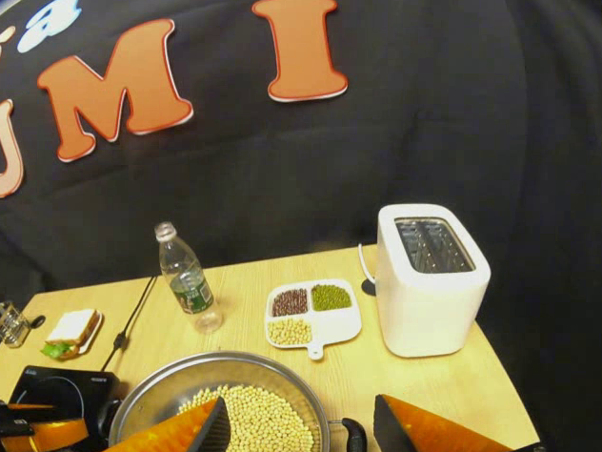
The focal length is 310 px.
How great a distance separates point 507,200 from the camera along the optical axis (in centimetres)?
58.7

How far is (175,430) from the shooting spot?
8.9cm

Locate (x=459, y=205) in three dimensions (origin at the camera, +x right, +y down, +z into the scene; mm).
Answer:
(333, -65, 610)

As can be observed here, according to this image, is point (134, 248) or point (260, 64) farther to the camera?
point (134, 248)

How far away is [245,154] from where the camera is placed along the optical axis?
1.917 ft

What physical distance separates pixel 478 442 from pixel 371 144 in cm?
56.0

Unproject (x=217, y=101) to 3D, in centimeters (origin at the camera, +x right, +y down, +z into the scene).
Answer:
(-14.5, -26.8, 52.8)

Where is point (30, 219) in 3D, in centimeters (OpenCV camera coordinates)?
(-67.8, -7.2, 57.9)

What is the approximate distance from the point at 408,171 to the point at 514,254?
356 millimetres

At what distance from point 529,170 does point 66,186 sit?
3.276 feet

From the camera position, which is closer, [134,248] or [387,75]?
[387,75]

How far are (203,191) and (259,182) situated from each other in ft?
0.387

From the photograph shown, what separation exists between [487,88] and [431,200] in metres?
0.300

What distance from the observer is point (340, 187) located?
613 millimetres

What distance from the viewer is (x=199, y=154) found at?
1.913 ft

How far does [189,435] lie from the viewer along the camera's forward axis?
87mm

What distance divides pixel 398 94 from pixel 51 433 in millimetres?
701

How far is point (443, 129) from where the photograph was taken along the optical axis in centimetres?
53.6

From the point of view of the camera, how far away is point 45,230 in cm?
60.5

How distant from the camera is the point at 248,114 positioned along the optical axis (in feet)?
1.786
